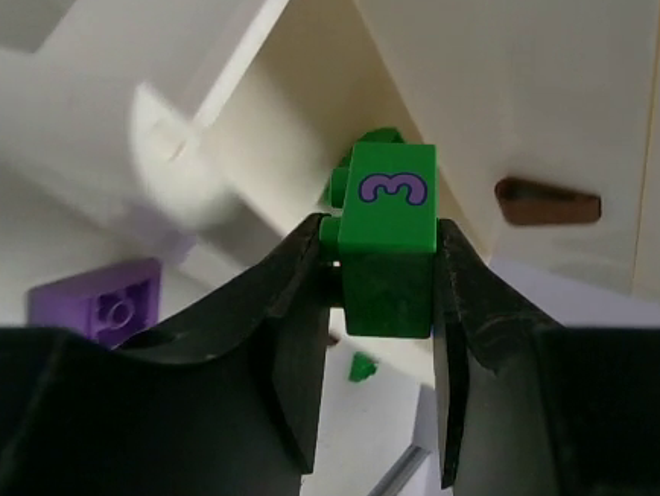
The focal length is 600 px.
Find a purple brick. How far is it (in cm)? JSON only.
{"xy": [108, 302], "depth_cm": 27.2}
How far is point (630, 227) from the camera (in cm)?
21.9
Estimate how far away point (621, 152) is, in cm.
17.3
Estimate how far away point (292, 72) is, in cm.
24.5
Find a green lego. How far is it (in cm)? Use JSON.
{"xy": [382, 236], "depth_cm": 12.3}
